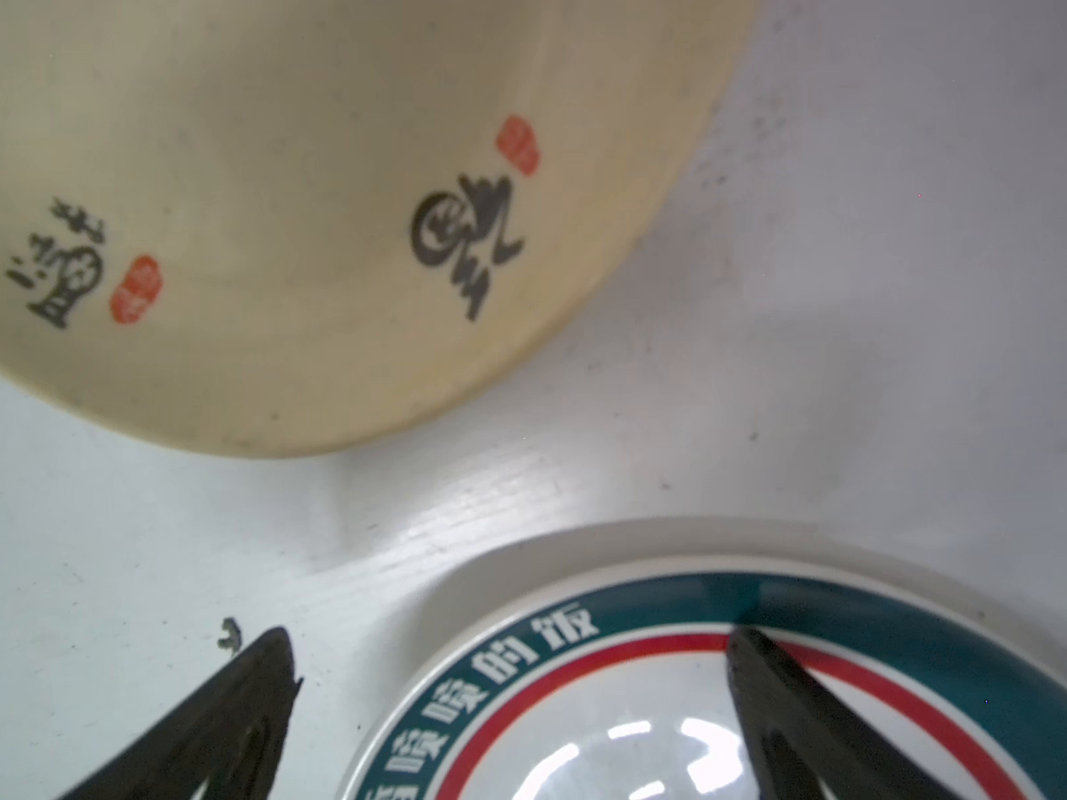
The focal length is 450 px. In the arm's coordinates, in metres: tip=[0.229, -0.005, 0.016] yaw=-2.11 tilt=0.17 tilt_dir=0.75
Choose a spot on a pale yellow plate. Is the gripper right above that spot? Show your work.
Pale yellow plate: pixel (251, 221)
Going straight down, the gripper lands at: (505, 626)
Offset right in the image ≈ -0.045 m
Offset up in the image ≈ 0.079 m
Image right, in the arm's axes = (cos(yaw), sin(yaw)) = (cos(-2.11), sin(-2.11)) = (-0.513, -0.858)
Image up, in the arm's axes = (-sin(yaw), cos(yaw)) = (0.858, -0.513)
Move = offset right × image right + offset up × image up = -0.045 × (-0.513, -0.858) + 0.079 × (0.858, -0.513) = (0.091, -0.002) m
New position = tip + move = (0.229, -0.005) + (0.091, -0.002) = (0.320, -0.007) m
Distance to move = √(0.091² + (-0.002)²) = 0.091 m
Lined up (within 0.02 m)? 0.091 ≥ 0.02, so no
